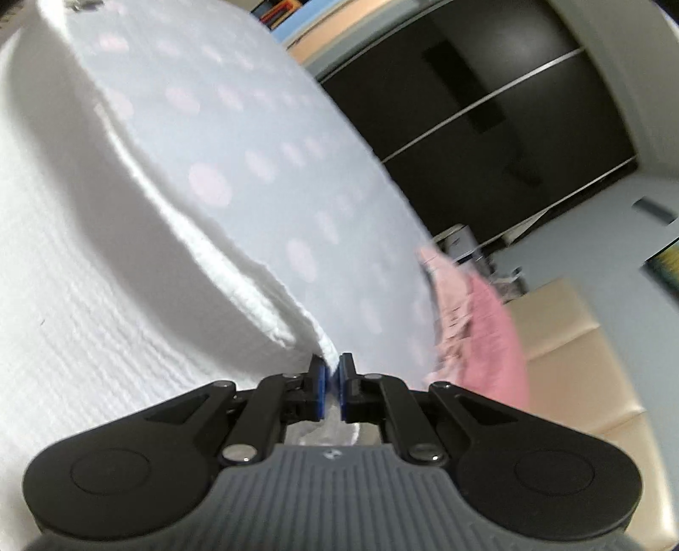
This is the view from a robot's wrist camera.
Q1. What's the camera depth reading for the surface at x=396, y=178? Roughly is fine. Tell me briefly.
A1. Roughly 2.2 metres from the viewpoint.

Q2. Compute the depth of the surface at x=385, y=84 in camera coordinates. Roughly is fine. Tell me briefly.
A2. It's roughly 1.8 metres from the lens.

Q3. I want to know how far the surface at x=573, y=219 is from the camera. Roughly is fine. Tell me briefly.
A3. Looks like 1.5 metres.

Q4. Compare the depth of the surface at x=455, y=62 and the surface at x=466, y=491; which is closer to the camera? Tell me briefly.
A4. The surface at x=466, y=491 is nearer the lens.

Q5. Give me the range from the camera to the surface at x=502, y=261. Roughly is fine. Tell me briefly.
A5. Estimated at 1.8 metres.

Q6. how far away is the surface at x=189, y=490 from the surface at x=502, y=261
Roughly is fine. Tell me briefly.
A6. It's about 2.0 metres.

